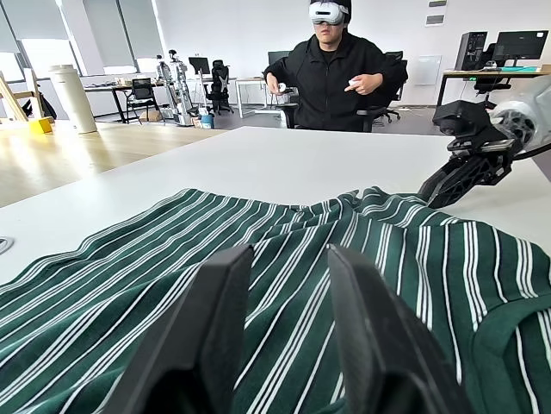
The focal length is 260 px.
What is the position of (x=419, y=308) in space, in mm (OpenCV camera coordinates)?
(94, 57, 178)

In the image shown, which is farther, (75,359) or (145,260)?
(145,260)

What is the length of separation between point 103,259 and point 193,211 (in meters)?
0.111

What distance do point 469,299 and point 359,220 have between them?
122mm

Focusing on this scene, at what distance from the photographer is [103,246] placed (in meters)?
0.273

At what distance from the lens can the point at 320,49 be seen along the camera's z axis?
3.542 feet

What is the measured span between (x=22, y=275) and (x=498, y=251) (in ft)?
1.334

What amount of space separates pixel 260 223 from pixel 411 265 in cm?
16.0

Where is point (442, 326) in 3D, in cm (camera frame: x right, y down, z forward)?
(10.3, 6.5, 16.7)

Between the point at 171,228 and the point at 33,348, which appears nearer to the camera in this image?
the point at 33,348

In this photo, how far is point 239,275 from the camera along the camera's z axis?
0.258ft

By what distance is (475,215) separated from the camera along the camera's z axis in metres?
0.295

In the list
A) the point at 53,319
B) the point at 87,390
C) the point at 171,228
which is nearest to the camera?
the point at 87,390

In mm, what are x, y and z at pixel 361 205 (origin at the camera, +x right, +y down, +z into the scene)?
(95, -23, 310)

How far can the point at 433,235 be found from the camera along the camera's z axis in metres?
0.240

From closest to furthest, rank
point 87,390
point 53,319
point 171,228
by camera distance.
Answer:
point 87,390 < point 53,319 < point 171,228

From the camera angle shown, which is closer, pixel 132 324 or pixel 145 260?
pixel 132 324

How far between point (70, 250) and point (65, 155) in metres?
0.517

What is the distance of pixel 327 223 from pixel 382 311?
21.7 cm

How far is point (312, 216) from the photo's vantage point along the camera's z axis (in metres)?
0.298

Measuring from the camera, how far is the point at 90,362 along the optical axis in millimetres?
160

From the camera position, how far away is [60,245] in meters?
0.275

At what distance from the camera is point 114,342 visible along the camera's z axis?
0.170 meters
